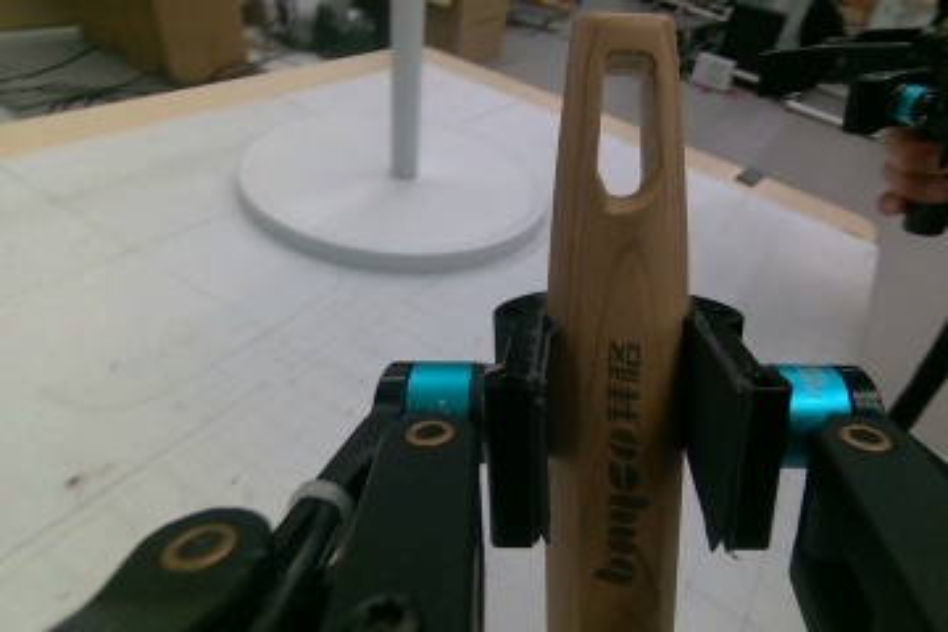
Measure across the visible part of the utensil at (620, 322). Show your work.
Physical span: about 1.8 cm
Endpoints: (556, 322), (680, 323)
Apparent span = sqrt((680 - 556)^2 + (323 - 322)^2) = 124 px
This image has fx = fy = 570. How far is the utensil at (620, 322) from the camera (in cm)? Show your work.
Depth = focal length * physical span / apparent span = 570 * 1.8 / 124 = 8.3 cm
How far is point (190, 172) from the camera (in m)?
0.376
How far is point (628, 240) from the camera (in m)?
0.079
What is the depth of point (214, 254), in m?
0.316
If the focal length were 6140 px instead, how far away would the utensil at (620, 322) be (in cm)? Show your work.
Depth = focal length * physical span / apparent span = 6140 * 1.8 / 124 = 89.1 cm
